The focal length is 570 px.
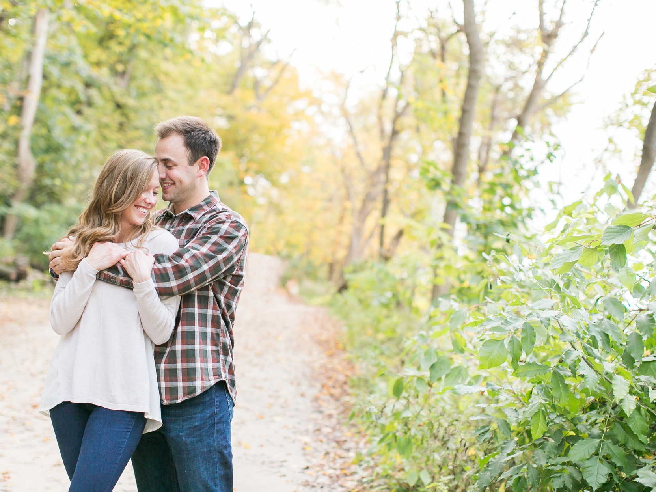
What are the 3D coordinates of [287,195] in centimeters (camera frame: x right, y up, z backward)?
(-164, 207, -2320)

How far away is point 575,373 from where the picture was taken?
242cm

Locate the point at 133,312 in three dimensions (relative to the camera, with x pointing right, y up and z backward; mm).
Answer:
(-717, -243, -2067)

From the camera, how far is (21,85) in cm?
1325

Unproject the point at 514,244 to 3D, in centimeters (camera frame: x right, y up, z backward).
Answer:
(102, 1, -314)

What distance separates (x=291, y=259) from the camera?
30.1m

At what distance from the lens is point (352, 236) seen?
22.7m

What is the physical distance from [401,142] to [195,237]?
57.9ft

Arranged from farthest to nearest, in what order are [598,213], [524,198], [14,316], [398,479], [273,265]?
[273,265] > [14,316] > [524,198] > [398,479] > [598,213]

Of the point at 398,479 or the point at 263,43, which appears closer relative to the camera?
the point at 398,479

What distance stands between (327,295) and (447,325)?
20884 mm

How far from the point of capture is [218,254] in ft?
6.90

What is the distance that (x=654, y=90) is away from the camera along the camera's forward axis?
1.98 m

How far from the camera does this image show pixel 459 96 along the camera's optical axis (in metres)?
8.60

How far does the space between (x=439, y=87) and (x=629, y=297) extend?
7.12 meters

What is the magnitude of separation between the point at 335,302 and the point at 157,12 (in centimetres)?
1223

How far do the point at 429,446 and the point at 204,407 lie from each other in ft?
7.05

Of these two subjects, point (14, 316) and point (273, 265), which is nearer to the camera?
point (14, 316)

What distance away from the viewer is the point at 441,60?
10.0 m

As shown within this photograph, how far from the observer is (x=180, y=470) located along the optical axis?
2113 mm

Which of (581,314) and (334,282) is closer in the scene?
(581,314)

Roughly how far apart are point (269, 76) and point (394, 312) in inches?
578

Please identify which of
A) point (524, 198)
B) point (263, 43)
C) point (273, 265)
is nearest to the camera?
point (524, 198)
